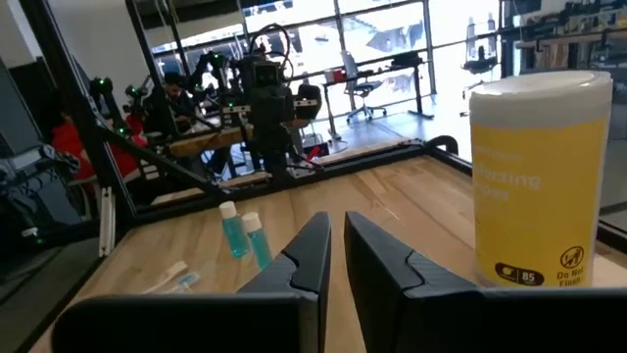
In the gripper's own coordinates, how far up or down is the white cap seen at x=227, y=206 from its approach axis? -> down by 17.2 centimetres
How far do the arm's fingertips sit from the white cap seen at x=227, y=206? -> around 42.4 centimetres
